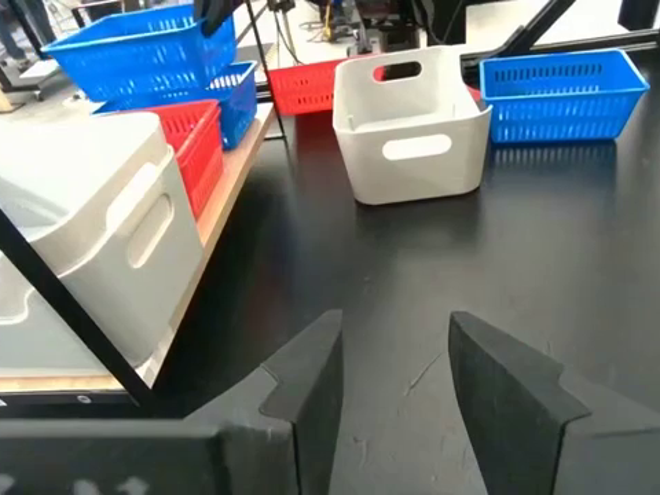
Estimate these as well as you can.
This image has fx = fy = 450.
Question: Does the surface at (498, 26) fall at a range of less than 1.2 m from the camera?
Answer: Yes.

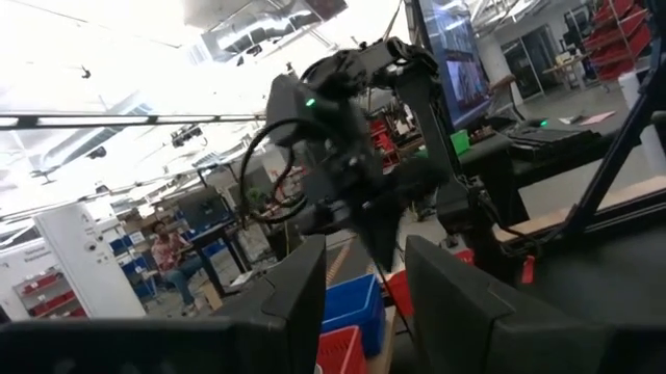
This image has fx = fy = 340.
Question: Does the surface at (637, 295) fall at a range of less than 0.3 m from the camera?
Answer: No.

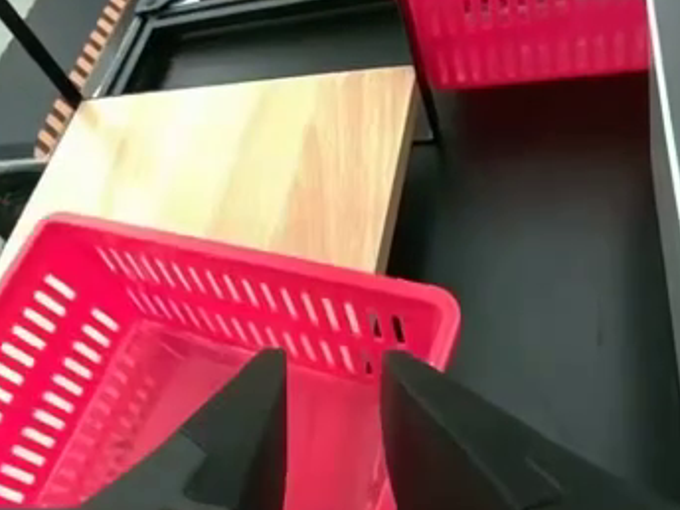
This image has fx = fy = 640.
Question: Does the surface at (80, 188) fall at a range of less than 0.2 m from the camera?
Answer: No.

